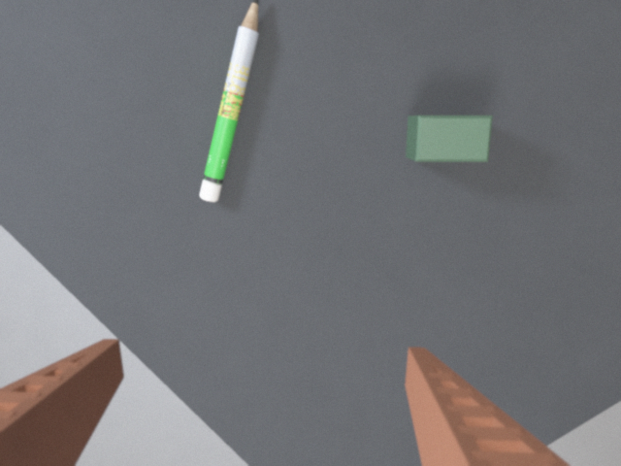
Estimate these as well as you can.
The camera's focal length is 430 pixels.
(1) Tell me the up/down offset of the block relative to the end effector's line of sight in the wrist image.
Solution: Up: 1.8 inches.
(2) how much to move the arm left or right and up or down so it lines up with the marker
Solution: Left: 1.5 inches, up: 2.4 inches.
(3) Along the tool's pointing axis, how far past the tip is pixel (157, 100)?
Solution: Approx. 6.6 inches.
(4) In 3D, how far are the fingertips from pixel (60, 161)?
Solution: Approx. 8.8 inches.
(5) is it lined up with pixel (157, 100) within 2 inches or not
(yes/no)
Solution: No.
(6) Give the lateral move that would center the gripper on the block.
Solution: Right: 3.1 inches.
